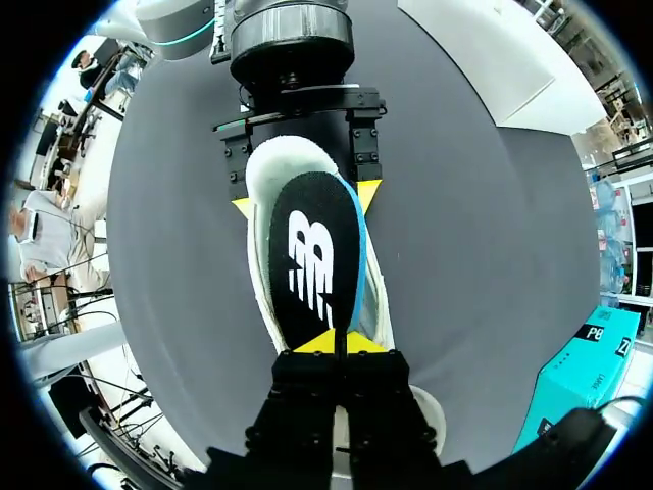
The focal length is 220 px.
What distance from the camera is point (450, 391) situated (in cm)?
20.4

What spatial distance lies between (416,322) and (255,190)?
7.56 inches

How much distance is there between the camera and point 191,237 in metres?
0.208

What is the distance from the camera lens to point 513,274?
8.08 inches

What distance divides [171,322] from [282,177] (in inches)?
10.04

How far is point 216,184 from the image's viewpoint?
0.209 m

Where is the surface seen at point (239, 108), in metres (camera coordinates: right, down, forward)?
(-0.134, -0.186, 0.211)

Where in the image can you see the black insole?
[311, 260]

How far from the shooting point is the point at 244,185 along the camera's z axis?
0.147 metres

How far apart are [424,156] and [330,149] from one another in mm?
104

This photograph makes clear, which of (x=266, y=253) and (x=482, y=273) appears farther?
(x=482, y=273)

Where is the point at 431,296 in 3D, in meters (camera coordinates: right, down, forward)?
(0.092, 0.047, 0.206)

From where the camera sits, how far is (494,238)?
0.206m

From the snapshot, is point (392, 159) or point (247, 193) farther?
point (392, 159)

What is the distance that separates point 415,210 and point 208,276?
0.774ft

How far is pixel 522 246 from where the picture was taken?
0.674 feet

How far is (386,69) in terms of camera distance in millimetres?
209
